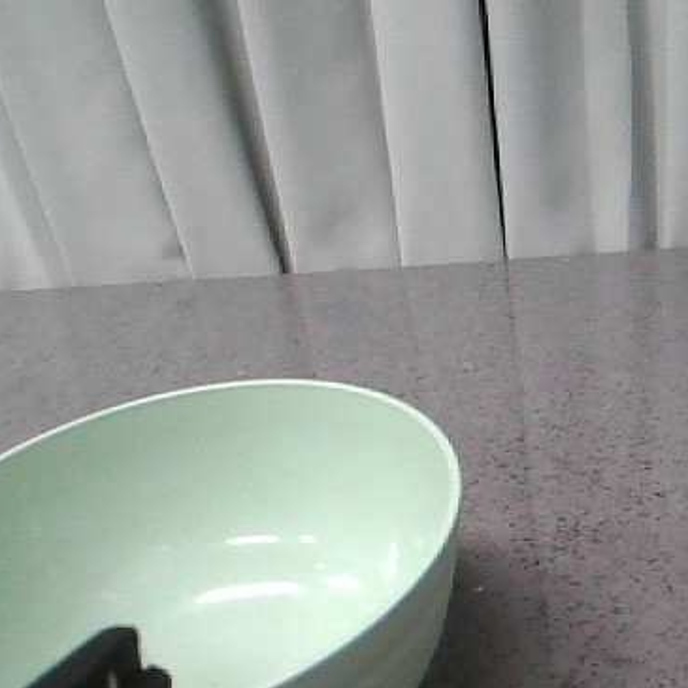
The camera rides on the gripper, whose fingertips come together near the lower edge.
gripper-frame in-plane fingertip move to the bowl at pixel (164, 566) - Left: 12 centimetres, then down: 12 centimetres.
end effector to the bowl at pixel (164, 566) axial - 25 centimetres.
